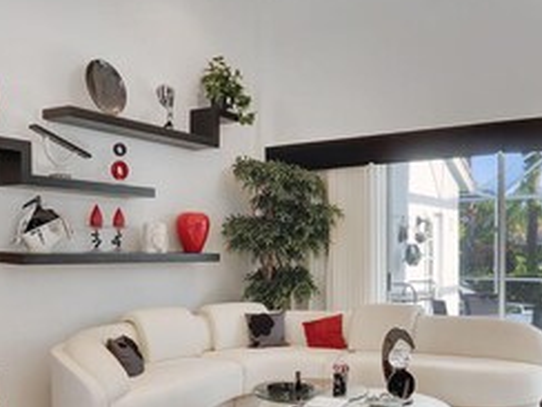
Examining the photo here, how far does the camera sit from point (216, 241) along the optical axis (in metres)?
6.94

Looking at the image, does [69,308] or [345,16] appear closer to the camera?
[69,308]

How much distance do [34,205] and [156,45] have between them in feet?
6.64

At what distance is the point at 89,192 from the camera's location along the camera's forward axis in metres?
5.67

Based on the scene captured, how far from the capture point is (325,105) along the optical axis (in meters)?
7.25

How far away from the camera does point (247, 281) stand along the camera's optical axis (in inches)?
276

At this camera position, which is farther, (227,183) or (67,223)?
(227,183)

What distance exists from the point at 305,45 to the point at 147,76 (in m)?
1.91

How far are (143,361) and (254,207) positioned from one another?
8.00 ft

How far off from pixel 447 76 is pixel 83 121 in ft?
10.9

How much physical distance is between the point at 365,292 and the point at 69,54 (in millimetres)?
3499

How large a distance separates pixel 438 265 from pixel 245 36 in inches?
125

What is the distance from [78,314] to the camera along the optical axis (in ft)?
18.4

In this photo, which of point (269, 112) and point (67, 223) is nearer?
point (67, 223)

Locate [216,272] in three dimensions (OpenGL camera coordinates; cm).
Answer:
(-52, -71, -690)

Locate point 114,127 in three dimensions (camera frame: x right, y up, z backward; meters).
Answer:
(-1.25, 0.60, -5.79)

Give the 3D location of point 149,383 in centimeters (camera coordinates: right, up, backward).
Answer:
(-79, -121, -455)

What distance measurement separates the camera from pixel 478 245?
6.66 meters

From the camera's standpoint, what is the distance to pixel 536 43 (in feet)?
19.6

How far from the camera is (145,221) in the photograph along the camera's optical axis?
245 inches

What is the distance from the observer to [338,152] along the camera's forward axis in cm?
708
